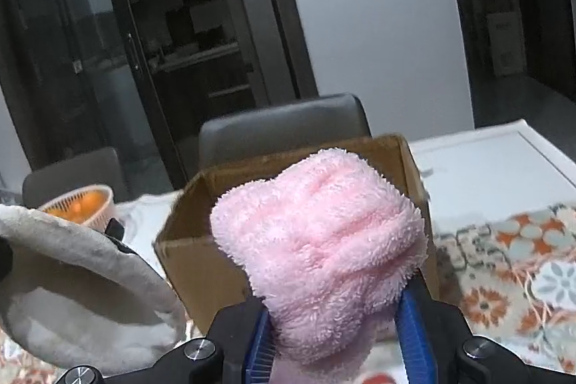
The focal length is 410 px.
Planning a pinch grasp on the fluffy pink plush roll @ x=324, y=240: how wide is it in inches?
1.9 in wide.
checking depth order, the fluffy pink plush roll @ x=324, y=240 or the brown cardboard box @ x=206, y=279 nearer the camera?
I'd say the fluffy pink plush roll.
